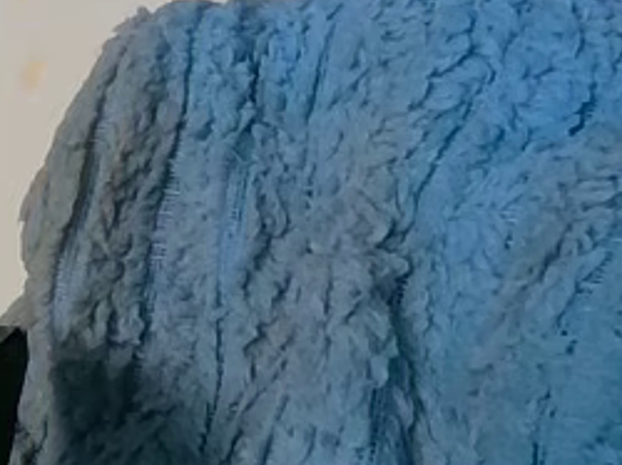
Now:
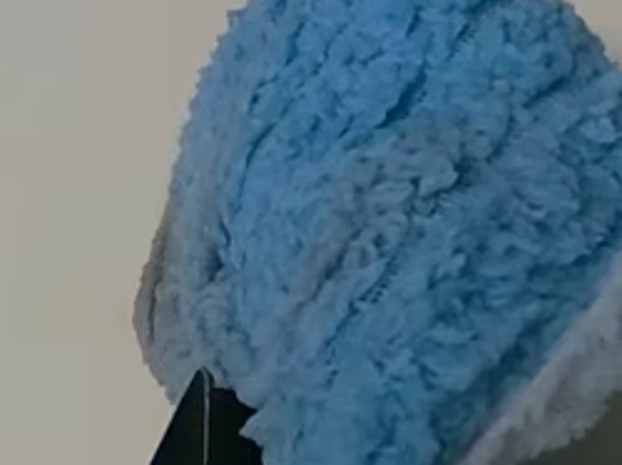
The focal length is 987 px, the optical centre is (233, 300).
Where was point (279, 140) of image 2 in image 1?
moved
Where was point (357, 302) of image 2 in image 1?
moved
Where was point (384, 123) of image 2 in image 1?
moved
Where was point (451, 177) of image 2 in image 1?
moved
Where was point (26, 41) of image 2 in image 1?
out of view
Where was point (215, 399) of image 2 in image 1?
on the gripper
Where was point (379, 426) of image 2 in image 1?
moved
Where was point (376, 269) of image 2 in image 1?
moved
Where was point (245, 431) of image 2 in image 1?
on the gripper
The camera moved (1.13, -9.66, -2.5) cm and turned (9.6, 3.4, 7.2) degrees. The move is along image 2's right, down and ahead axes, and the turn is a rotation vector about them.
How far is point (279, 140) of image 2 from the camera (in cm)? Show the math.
Same point in image 1: it moved, so can't triangulate
Depth by eye ~ 9.7 cm
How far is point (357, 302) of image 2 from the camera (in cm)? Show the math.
Same point in image 1: it moved, so can't triangulate
Depth by eye ~ 8.1 cm
